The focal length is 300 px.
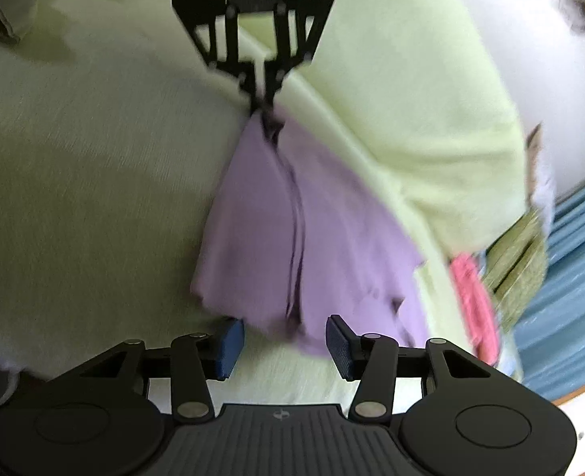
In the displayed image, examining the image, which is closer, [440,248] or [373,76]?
[373,76]

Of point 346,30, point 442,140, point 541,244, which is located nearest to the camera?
point 346,30

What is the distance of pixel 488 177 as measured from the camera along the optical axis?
30.53 inches

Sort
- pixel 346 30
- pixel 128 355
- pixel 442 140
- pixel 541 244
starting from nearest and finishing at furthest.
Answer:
pixel 128 355 → pixel 346 30 → pixel 442 140 → pixel 541 244

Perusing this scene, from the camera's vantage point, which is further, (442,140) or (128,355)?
(442,140)

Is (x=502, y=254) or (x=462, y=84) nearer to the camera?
(x=462, y=84)

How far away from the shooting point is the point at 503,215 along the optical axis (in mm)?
888

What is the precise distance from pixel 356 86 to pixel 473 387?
644 millimetres

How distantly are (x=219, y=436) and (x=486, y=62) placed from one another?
2.654ft

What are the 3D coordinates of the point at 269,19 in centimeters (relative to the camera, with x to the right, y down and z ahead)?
(-4.1, -42.0, 45.8)

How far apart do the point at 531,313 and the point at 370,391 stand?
1715mm

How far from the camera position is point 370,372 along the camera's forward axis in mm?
71

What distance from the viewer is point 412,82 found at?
56.5cm

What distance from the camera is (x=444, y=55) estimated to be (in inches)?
19.78

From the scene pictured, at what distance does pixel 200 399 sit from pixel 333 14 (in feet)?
2.009

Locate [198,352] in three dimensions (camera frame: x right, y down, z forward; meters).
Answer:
(-0.029, 0.035, 0.083)

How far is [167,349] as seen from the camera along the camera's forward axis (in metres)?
0.083

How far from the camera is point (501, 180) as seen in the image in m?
0.778

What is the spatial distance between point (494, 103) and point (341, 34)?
1.462 feet

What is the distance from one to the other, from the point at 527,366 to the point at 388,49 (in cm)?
154.5

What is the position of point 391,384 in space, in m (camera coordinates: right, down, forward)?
(0.025, 0.036, 0.065)

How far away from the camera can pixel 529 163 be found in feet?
3.173

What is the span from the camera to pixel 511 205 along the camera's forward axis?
86.1 centimetres
